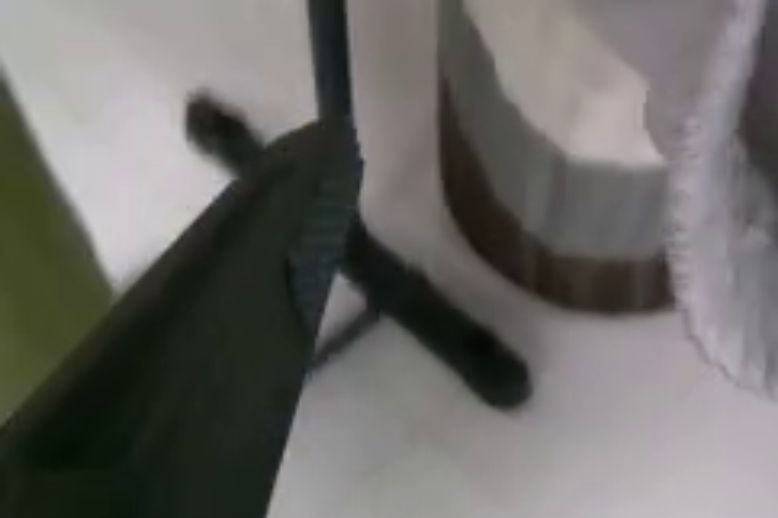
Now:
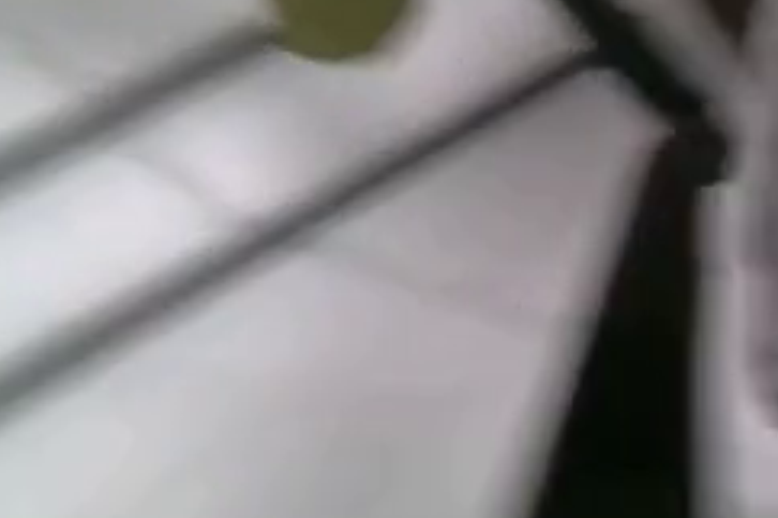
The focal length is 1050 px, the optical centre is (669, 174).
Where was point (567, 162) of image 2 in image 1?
[368, 418]
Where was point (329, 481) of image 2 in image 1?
out of view
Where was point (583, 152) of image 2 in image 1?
[382, 406]
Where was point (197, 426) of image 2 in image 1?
out of view
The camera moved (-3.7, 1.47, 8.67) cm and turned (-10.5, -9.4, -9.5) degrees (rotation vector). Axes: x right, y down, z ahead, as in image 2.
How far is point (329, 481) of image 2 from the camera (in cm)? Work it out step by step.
Same point in image 1: out of view, so can't triangulate
Depth ≈ 64.8 cm
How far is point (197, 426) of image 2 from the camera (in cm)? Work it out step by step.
Same point in image 1: out of view, so can't triangulate
Depth ≈ 64.7 cm
